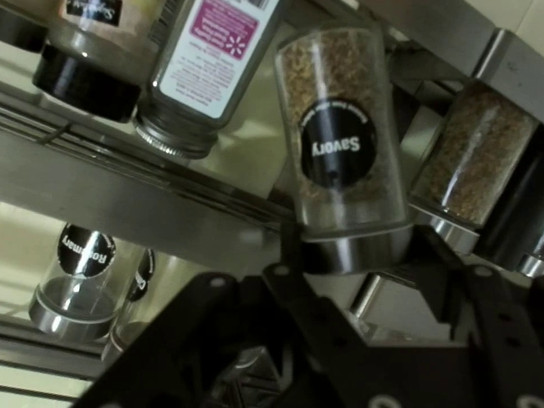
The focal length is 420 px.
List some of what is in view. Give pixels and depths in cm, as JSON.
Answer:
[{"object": "metal lid", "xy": [349, 258], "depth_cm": 14.3}, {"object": "Savory spice jar", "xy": [338, 141], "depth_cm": 14.5}]

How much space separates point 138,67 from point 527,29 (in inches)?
10.48

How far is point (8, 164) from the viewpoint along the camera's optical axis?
14.5 cm

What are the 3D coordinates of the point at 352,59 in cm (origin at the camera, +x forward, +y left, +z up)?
(14.4, -2.8, 5.0)

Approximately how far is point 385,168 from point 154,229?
91 mm

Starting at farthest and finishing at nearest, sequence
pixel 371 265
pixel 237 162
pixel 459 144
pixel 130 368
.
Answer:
pixel 237 162 > pixel 459 144 > pixel 371 265 > pixel 130 368

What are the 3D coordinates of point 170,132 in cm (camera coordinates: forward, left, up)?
(20.0, 4.8, 3.4)

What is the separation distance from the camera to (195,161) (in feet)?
0.813

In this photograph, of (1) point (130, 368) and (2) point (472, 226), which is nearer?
(1) point (130, 368)

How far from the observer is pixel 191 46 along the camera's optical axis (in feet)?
0.598

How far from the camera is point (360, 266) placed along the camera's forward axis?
143 mm

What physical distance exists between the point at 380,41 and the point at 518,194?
0.156m

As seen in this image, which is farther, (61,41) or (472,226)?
(472,226)

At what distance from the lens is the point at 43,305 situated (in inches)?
8.24

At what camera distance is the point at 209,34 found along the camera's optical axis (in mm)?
181

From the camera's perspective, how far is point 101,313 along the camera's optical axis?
221 mm

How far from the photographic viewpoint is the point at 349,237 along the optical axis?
0.467 feet

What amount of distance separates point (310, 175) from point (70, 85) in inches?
4.42
